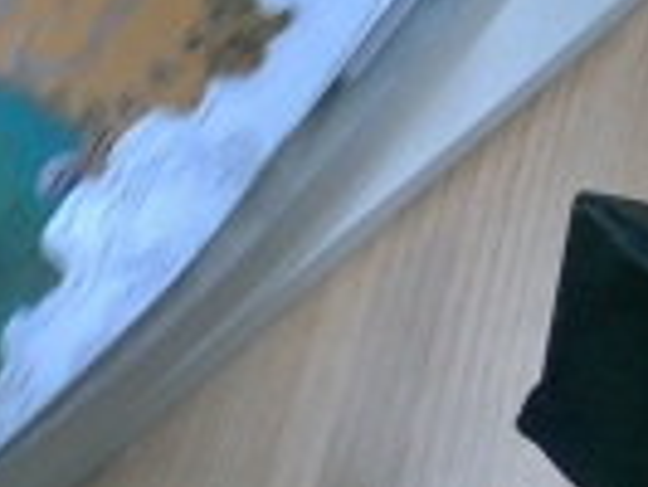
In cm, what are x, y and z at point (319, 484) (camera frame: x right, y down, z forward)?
(-0.1, 3.1, 13.6)

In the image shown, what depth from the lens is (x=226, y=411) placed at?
0.14 metres

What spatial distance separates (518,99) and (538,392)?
0.08 metres

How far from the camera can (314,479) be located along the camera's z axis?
0.14 metres

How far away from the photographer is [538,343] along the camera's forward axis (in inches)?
5.92

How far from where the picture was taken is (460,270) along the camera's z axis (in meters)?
0.15

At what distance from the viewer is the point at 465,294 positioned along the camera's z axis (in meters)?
0.15

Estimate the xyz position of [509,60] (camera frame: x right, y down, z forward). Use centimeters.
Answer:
(2.6, -2.6, 16.4)

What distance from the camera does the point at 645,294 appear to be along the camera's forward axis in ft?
0.28

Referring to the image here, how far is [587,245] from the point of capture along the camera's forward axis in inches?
3.60

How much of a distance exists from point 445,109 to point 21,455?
7.8 cm

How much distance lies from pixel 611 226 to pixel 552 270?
6.7cm

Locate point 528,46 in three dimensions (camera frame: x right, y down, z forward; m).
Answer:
(0.029, -0.029, 0.165)

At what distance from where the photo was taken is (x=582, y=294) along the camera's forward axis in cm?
9.2

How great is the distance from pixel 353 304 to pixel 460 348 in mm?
15

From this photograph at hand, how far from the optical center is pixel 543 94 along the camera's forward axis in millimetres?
171
